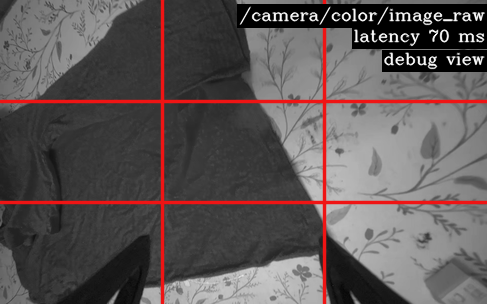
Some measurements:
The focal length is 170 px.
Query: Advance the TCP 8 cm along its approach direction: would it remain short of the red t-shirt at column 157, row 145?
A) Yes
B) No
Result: A)
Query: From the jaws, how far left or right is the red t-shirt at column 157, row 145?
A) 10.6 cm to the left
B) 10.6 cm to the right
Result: A)
